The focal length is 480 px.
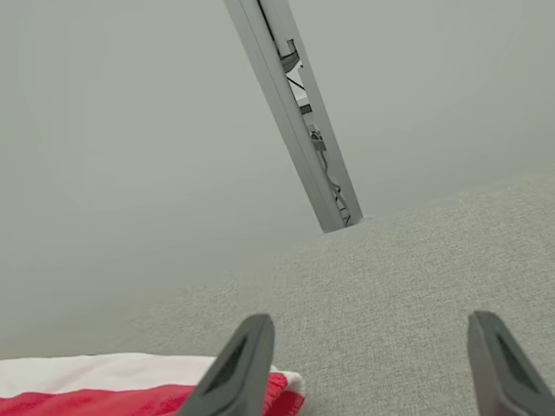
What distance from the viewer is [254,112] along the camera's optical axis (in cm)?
69.1

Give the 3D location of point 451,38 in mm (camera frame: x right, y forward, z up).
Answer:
(220, 617, 214)

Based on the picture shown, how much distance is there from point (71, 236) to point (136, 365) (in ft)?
1.775

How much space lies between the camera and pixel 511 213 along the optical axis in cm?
32.8

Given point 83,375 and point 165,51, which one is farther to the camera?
point 165,51

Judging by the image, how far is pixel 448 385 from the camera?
20.0 centimetres

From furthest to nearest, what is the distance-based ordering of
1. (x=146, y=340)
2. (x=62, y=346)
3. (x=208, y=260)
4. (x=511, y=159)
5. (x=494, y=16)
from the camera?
(x=208, y=260) > (x=511, y=159) > (x=494, y=16) > (x=62, y=346) > (x=146, y=340)

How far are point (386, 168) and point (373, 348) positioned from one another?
0.486 meters

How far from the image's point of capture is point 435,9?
23.95 inches

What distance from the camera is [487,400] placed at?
0.078 meters

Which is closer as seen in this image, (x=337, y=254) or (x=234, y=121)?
(x=337, y=254)

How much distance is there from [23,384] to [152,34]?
1.548 feet

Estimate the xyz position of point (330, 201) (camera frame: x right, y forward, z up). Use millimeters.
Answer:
(79, 729, 10)

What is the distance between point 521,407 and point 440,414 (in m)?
0.135

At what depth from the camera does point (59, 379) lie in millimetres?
316

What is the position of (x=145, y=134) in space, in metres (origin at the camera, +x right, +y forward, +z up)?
(-0.176, 0.718, 0.096)

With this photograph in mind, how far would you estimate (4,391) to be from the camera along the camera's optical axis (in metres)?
0.330

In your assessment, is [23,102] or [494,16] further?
[23,102]

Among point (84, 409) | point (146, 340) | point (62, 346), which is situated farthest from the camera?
point (62, 346)

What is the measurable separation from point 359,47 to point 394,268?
40.8 cm

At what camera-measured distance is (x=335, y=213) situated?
737mm

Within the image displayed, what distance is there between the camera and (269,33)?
661 mm

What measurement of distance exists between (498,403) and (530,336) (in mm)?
160
